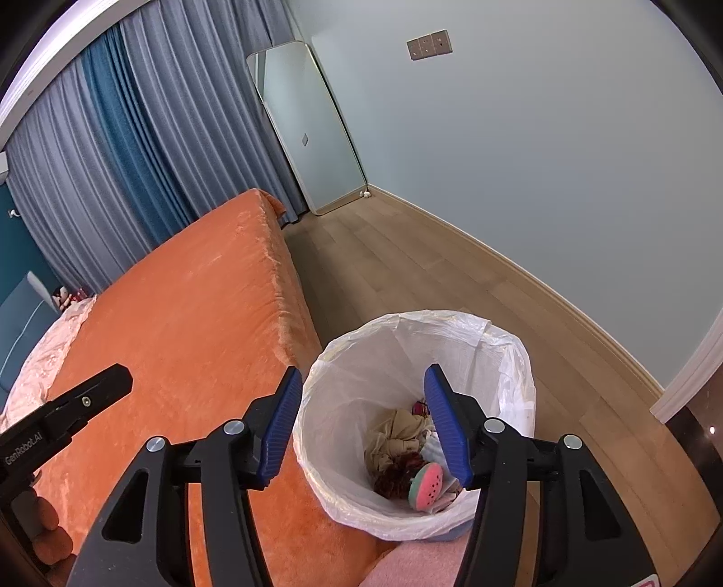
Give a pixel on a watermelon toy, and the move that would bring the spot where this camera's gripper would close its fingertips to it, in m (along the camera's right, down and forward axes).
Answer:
(425,486), offset (0.079, 0.198, 0.168)

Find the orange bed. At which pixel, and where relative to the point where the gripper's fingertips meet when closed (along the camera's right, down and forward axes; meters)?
(190, 316), offset (-0.423, -0.004, 0.462)

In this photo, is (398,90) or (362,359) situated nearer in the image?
(362,359)

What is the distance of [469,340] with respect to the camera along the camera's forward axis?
314 mm

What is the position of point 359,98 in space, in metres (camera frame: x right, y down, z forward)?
(-0.020, -1.259, 1.388)

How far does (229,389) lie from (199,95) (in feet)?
6.763

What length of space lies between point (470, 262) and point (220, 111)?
1.886 meters

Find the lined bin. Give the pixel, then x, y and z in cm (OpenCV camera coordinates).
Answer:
(357,357), at (-0.7, 6.8, 35.2)

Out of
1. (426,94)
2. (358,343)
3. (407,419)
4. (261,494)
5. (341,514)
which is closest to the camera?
(341,514)

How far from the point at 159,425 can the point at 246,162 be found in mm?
1891

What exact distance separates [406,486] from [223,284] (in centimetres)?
60.6

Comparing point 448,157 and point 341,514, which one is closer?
point 341,514

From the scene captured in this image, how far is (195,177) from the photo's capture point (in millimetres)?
1619

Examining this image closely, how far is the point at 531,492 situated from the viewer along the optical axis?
498mm

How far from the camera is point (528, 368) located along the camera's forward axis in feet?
0.779

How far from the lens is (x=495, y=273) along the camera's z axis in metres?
1.084

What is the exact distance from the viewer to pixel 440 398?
0.104 m

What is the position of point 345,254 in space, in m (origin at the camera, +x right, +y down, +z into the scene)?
(-0.095, -0.271, 1.530)

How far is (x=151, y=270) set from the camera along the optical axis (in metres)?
1.064

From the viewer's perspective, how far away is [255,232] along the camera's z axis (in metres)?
0.850
